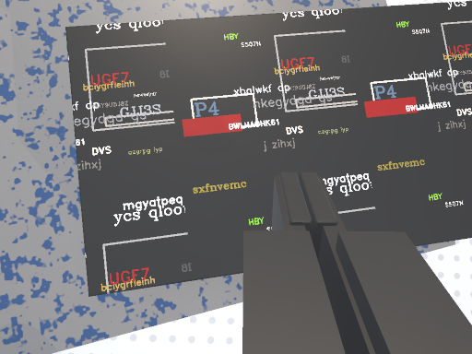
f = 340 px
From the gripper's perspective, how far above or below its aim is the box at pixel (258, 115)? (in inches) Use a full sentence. In the wrist camera image, the vertical offset of the box from the gripper's pointing line is 0.7 inches up.
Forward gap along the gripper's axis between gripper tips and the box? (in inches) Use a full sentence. For the fingertips to be even with the box, the arm must advance 2.2 inches.
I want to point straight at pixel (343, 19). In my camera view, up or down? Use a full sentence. In this camera frame, the fingers aim at pixel (343, 19) once they move up.
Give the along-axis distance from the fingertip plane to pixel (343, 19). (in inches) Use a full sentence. In the gripper's forward direction, the gap from the tips to pixel (343, 19) measures 3.5 inches.
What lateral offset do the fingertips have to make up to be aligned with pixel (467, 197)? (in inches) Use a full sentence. Lining my fingers up with pixel (467, 197) takes a sideways move of 3.8 inches to the right.
